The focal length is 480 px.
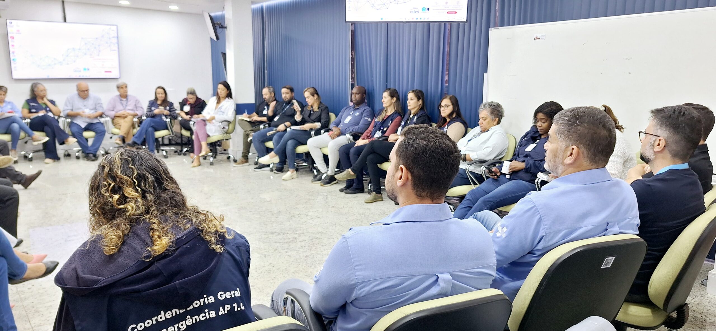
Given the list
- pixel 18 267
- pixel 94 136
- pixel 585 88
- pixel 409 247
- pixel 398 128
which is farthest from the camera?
pixel 94 136

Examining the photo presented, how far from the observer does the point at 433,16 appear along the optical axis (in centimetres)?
491

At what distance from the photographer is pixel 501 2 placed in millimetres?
4934

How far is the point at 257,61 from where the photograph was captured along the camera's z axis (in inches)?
345

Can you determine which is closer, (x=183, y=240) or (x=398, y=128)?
(x=183, y=240)

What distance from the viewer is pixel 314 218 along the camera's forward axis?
14.9 feet

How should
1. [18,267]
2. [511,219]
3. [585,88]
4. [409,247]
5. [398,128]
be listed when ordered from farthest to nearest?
[398,128] → [585,88] → [18,267] → [511,219] → [409,247]

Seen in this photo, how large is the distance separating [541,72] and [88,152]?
22.4 feet

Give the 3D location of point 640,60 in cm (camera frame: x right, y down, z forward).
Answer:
(222, -82, 372)

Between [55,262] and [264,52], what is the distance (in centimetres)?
631

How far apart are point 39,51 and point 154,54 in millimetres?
1878

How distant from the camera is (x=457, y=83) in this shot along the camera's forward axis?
5.44m

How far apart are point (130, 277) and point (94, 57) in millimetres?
8641

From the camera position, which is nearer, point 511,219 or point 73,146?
point 511,219

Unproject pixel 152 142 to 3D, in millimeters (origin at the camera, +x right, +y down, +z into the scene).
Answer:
(-3422, -375, 7914)

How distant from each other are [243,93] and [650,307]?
22.9 feet

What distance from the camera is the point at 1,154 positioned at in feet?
18.0

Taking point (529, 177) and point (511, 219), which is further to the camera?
point (529, 177)

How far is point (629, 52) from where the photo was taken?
379 centimetres

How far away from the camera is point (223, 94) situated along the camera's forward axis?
24.6 feet

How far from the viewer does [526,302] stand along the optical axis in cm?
146

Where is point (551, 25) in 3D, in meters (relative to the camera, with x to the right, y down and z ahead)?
(1.73, -1.25, 4.25)

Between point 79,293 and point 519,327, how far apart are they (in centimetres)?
126
